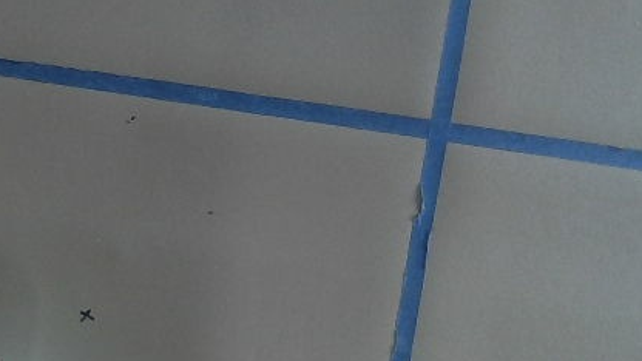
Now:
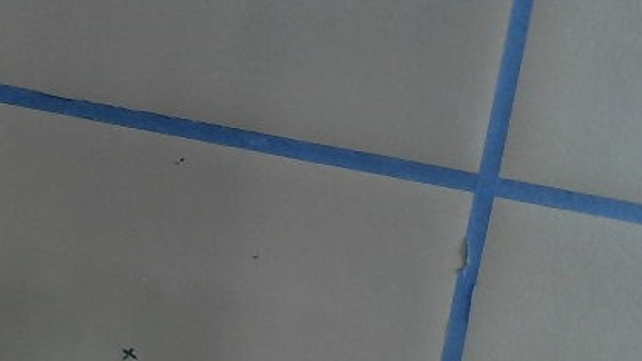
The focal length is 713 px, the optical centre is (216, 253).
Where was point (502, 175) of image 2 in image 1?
[454, 120]
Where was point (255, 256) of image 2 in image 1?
[210, 212]
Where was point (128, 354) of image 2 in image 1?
[86, 315]
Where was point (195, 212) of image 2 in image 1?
[147, 170]
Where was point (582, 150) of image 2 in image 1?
[533, 91]
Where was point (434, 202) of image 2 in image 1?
[387, 150]
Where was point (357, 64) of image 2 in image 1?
[304, 14]
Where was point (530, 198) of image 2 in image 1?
[482, 142]
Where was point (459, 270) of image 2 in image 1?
[414, 217]
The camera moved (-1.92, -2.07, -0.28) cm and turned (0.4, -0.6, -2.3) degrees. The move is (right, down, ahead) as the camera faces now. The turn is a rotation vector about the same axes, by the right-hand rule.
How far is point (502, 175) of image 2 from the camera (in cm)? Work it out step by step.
Match in image 1: (454, 120)
Lens distortion: small
Without the rotation = (454, 120) rotated by (-0.4, 0.6, 2.3) degrees = (467, 134)
Parallax in y = 134 − 175 = -41 px
Pixels from centre = 134 − 253 = -119 px
Depth = (focal length × move down − pixels from centre × move ahead) / parallax = (713 × (-2.07) − (-119) × (-0.28)) / (-41) = (-1475.91 − 33.32) / (-41) = -1509.23 / (-41) = 36.8 cm
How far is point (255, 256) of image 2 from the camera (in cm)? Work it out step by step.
Match in image 1: (210, 212)
Lens distortion: small
Without the rotation = (210, 212) rotated by (-0.4, 0.6, 2.3) degrees = (219, 217)
Parallax in y = 217 − 256 = -39 px
Pixels from centre = 217 − 253 = -36 px
Depth = (focal length × move down − pixels from centre × move ahead) / parallax = (713 × (-2.07) − (-36) × (-0.28)) / (-39) = (-1475.91 − 10.08) / (-39) = -1485.99 / (-39) = 38.1 cm
